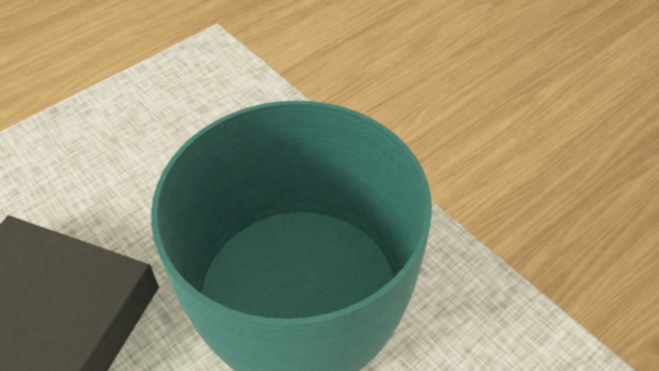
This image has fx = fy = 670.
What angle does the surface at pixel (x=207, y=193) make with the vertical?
Approximately 4 deg
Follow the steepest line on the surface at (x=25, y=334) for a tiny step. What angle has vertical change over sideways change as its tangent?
Approximately 0 deg
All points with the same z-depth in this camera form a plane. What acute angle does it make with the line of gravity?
Approximately 51 deg
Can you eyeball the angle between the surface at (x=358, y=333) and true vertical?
Approximately 2 deg
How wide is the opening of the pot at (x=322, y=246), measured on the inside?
Approximately 14.1 cm
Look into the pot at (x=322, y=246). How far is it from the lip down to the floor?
Approximately 9.7 cm
